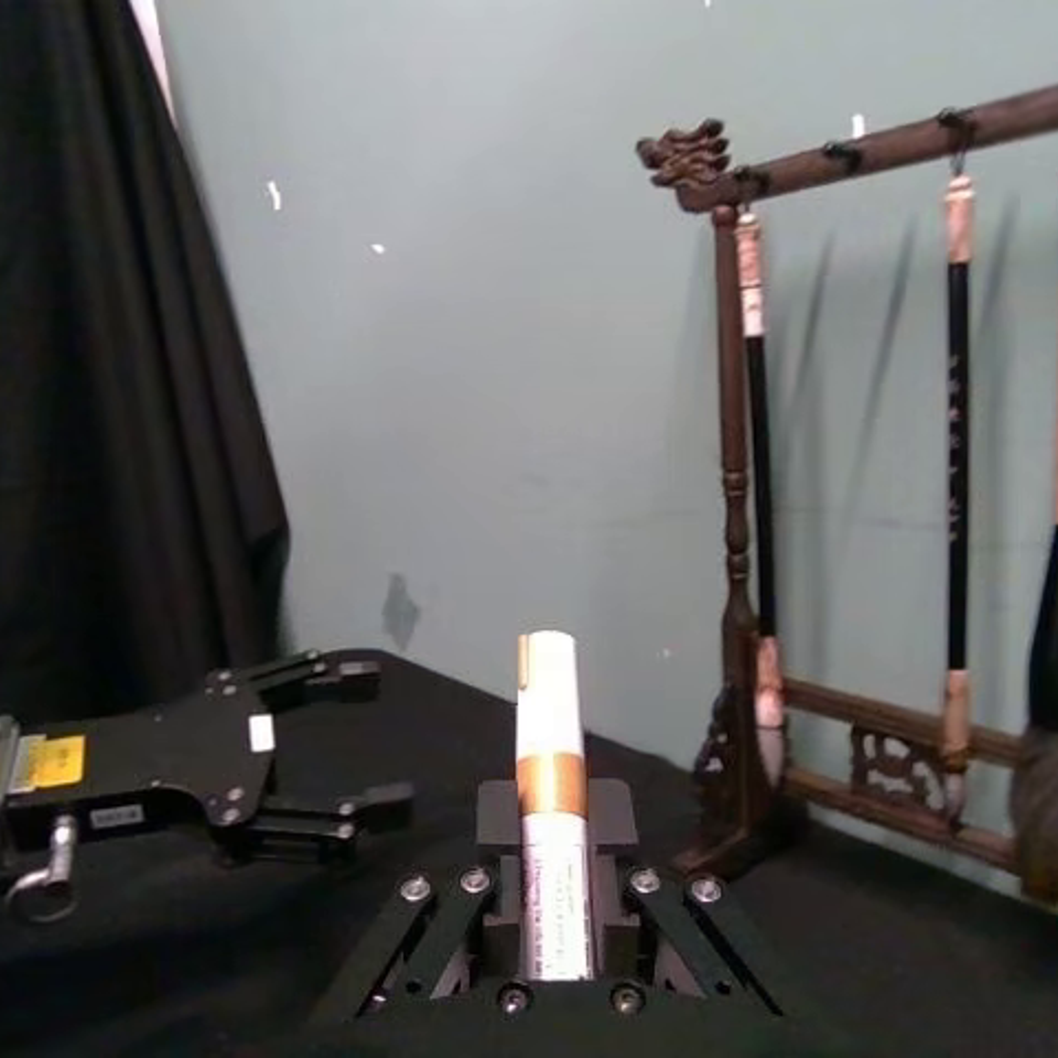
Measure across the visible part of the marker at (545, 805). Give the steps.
Physical size: about 1.1 cm
Edges: (522, 807), (586, 804)
Size in the image = sqrt((586 - 522)^2 + (807 - 804)^2) = 64 px
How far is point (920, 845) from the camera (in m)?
0.44
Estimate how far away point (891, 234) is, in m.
0.39
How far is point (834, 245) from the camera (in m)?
0.41
